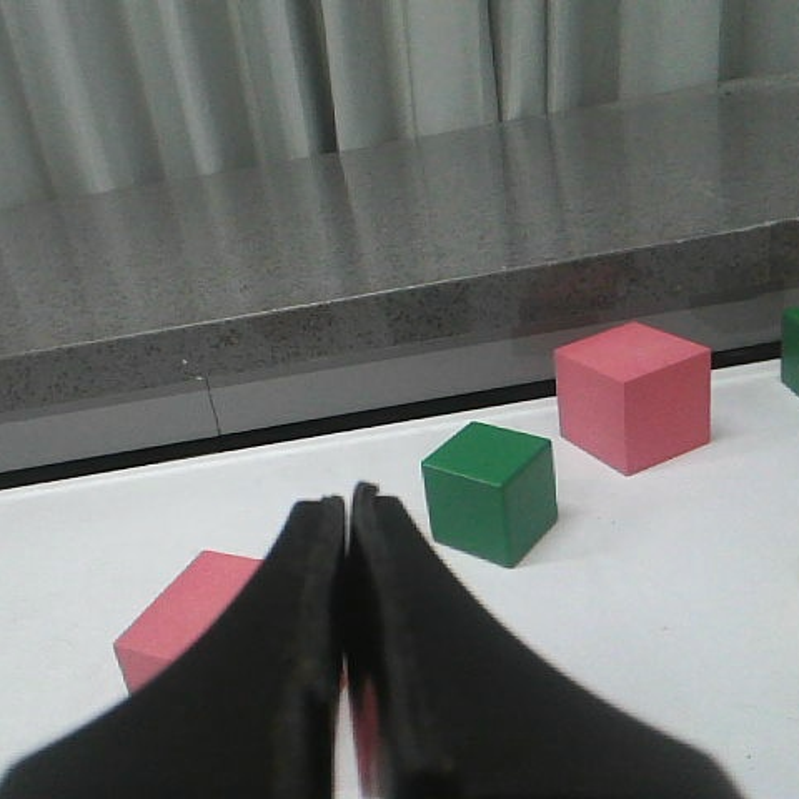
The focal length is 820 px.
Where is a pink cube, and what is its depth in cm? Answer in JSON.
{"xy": [631, 382], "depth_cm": 43.7}
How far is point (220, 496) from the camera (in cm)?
50.6
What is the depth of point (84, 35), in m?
0.984
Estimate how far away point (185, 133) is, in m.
1.063
